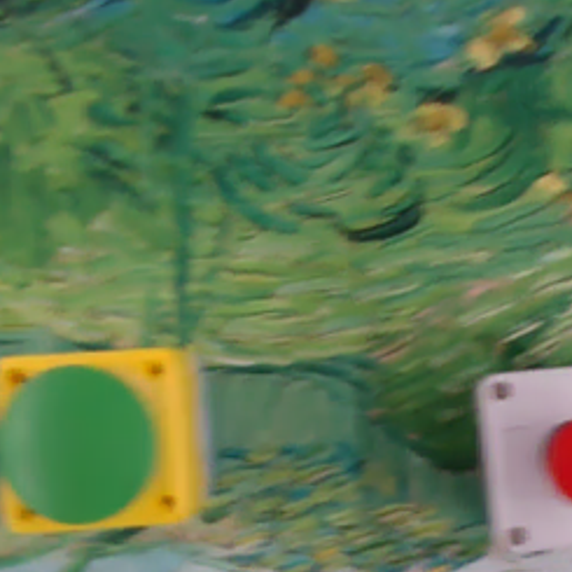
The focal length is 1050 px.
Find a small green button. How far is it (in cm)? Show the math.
Location: (75, 433)
Edge pixels: (19, 388), (132, 500)
Size in pixels = √((132 - 19)² + (500 - 388)²) = 159 px
Physical size ≈ 6.0 cm
Depth = focal length × physical size / size in pixels = 1050 × 6.0 / 159 = 39.6 cm
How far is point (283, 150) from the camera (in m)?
0.483
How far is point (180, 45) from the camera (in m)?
0.481
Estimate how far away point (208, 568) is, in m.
0.486
